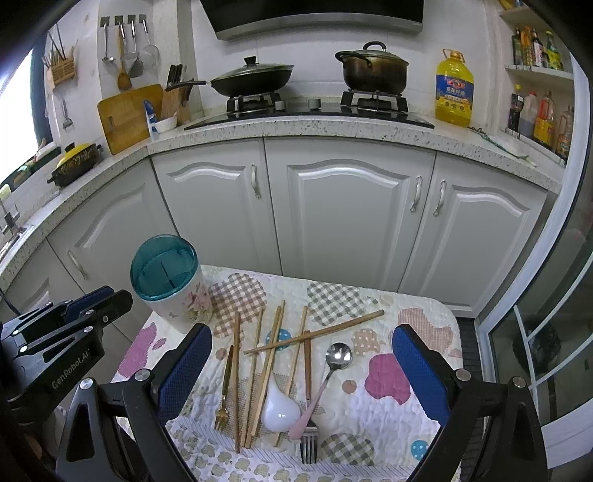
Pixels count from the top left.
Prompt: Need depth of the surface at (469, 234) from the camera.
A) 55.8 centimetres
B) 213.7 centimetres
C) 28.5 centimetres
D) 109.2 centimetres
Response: A

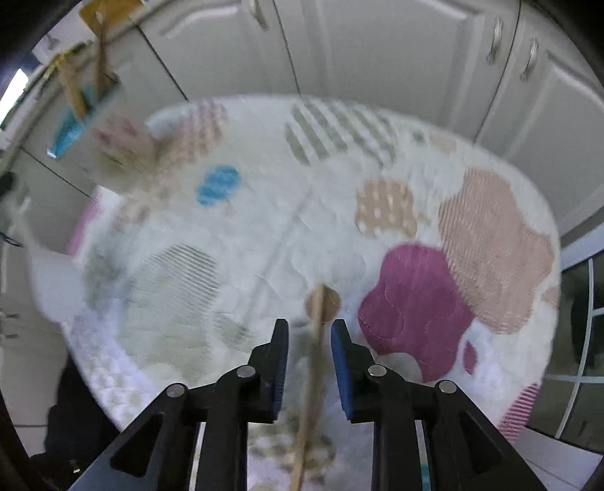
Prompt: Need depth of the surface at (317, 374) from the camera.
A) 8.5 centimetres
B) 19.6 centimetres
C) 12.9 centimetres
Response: C

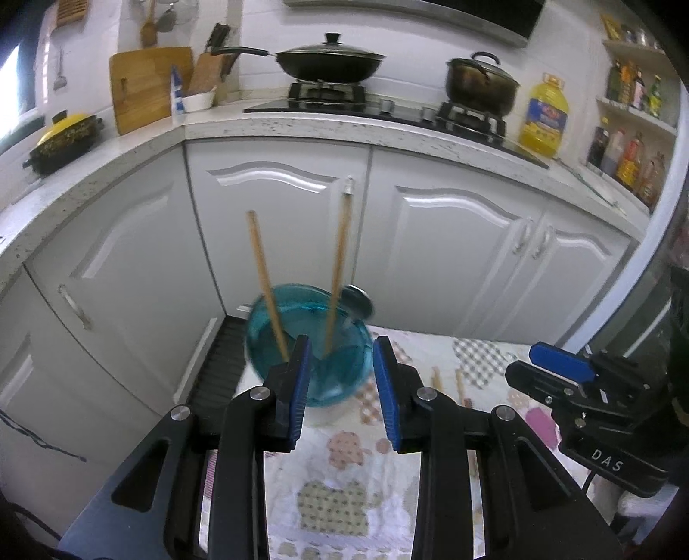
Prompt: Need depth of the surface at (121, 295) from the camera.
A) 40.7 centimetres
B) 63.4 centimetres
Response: A

